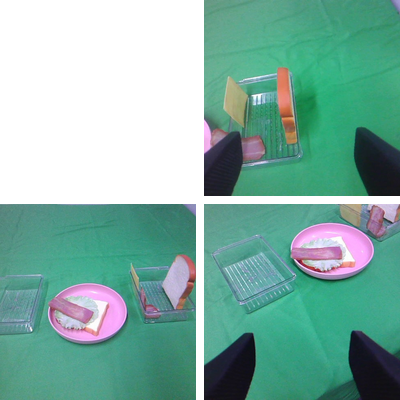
Q1. What is the distance between the camera and the spot at pixel (265, 135)?
A: 0.424 m
B: 0.295 m
C: 0.609 m
D: 0.206 m
A1. A

Q2. What is the distance between the camera and the worktop near (348, 61)?
A: 0.511 m
B: 0.113 m
C: 0.053 m
D: 0.241 m
A2. A

Q3. What is the distance between the camera and the spot at pixel (265, 59)?
A: 0.960 m
B: 0.552 m
A3. B

Q4. What is the distance between the camera and the spot at pixel (348, 44)?
A: 0.546 m
B: 1.163 m
A4. A

Q5. What is the distance between the camera and the spot at pixel (398, 27)?
A: 1.734 m
B: 0.819 m
C: 1.191 m
D: 0.562 m
A5. D

Q6. What is the distance between the camera and the spot at pixel (371, 142)?
A: 0.391 m
B: 0.100 m
C: 0.773 m
D: 0.198 m
A6. B

